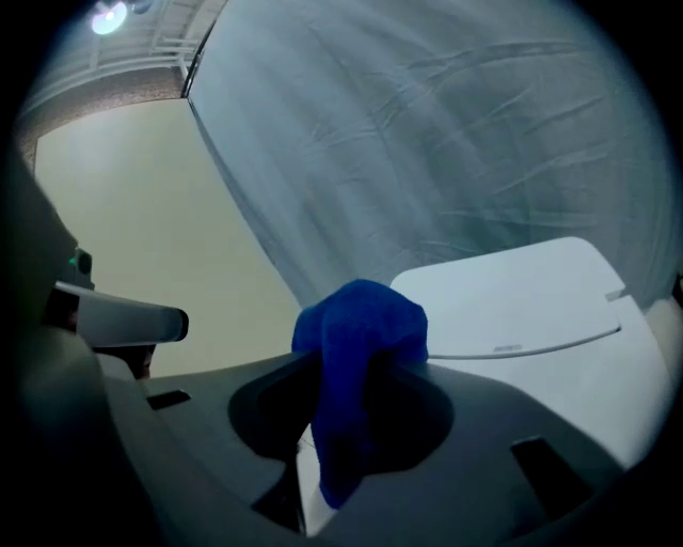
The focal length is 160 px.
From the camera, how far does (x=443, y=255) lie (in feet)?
1.19

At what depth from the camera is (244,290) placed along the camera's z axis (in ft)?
2.16

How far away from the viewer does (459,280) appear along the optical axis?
0.761 ft

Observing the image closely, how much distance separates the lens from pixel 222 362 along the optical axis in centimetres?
50.5

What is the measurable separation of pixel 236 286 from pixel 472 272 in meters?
0.80

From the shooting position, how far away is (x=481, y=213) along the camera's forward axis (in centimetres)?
26.8

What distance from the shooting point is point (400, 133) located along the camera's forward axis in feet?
0.87

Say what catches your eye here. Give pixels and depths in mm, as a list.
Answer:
- bunched blue cloth [358, 332]: 82 mm

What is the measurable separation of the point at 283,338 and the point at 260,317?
0.506 feet

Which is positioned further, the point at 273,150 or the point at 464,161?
the point at 273,150

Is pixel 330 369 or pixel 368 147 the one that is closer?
pixel 330 369

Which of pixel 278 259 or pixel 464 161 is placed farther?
pixel 278 259

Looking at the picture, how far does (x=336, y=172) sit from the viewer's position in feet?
1.27

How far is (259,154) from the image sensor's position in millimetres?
464

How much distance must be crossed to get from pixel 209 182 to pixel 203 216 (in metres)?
0.19

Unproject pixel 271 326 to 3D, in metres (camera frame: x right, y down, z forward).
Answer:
(-0.339, 0.271, 0.709)

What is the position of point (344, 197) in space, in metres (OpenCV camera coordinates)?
(0.004, -0.198, 0.418)

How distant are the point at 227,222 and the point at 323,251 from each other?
506mm
